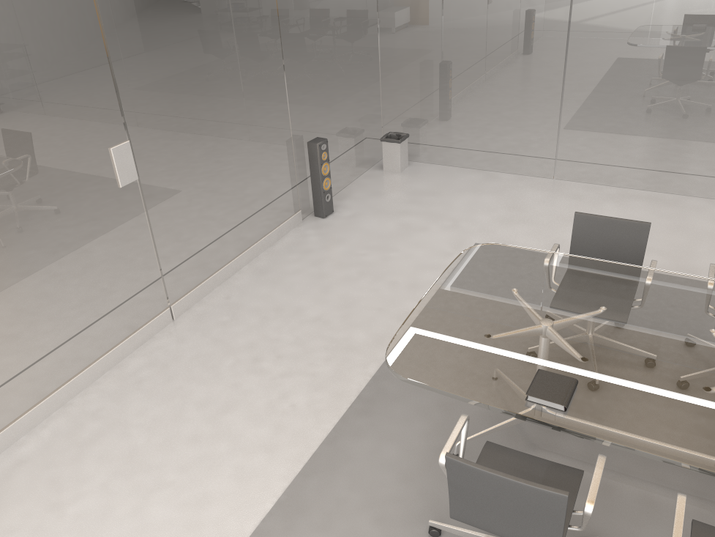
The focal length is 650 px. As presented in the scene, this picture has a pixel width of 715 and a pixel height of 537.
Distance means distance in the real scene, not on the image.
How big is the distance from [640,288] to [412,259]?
2.12 m

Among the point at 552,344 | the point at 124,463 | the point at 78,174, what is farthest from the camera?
the point at 78,174

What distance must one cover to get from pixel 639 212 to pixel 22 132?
15.6ft

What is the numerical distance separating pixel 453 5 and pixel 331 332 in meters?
3.50

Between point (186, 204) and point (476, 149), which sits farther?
point (476, 149)

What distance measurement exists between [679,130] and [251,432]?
4467 millimetres

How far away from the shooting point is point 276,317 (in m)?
4.53

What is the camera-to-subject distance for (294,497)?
10.3 ft

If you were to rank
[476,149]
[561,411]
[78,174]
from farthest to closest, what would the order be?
[476,149]
[78,174]
[561,411]

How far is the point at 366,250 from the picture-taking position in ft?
17.4

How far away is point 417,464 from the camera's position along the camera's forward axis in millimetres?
3283

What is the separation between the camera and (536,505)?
2.19m

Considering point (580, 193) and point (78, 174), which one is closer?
point (78, 174)

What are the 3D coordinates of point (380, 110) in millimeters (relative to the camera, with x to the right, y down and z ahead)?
(247, -1673, 6873)

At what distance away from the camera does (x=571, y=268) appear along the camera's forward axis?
3.47 metres

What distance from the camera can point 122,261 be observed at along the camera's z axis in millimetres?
4052

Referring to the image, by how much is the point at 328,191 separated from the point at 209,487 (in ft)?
10.4

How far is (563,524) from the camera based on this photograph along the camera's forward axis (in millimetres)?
2194

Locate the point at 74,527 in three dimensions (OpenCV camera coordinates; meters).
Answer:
(-1.35, 1.23, 3.07)

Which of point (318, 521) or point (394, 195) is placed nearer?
point (318, 521)

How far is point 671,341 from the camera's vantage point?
2873 mm

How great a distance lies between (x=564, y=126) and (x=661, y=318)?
3.46 m

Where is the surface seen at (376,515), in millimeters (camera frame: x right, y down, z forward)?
(89, 1151, 3029)
